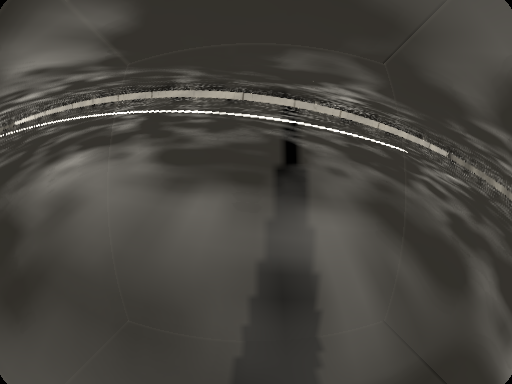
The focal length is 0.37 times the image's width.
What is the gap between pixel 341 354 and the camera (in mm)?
20

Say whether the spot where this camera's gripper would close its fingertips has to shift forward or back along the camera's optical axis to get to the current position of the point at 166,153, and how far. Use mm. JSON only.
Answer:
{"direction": "back", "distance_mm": 117}

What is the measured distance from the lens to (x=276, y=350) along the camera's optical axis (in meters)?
0.022

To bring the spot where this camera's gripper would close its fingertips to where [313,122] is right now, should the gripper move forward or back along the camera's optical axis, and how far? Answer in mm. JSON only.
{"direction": "forward", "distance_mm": 129}

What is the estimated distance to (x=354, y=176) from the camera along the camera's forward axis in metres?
0.094

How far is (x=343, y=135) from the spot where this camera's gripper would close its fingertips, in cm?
13.7

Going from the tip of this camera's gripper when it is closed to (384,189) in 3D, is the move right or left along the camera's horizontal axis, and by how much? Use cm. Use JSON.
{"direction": "right", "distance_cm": 6.1}

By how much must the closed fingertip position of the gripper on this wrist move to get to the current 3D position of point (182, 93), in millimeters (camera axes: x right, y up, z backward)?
(-498, 634, -879)

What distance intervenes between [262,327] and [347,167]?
0.105 metres

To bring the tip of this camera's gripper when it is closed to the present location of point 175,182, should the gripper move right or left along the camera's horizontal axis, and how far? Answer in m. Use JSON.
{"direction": "left", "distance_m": 0.036}

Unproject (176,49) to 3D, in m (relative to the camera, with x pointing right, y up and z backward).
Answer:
(-0.032, 0.058, -0.057)

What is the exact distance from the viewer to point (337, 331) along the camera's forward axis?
0.96 inches

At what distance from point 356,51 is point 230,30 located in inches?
1.37

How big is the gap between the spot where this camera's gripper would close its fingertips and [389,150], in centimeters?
19.1

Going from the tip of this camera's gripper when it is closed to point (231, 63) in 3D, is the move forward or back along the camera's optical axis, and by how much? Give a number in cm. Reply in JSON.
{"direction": "back", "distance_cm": 11.5}

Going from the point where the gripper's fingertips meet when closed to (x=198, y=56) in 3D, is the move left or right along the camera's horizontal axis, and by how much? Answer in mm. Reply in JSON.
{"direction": "left", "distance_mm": 35}

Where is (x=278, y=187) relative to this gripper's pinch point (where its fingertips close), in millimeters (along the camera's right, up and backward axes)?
(1, -23, 137)

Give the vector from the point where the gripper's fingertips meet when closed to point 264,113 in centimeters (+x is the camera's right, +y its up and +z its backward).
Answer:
(1.0, 12.8, -14.1)

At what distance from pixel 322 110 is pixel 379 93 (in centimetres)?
119.9

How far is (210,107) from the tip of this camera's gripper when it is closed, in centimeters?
24.5
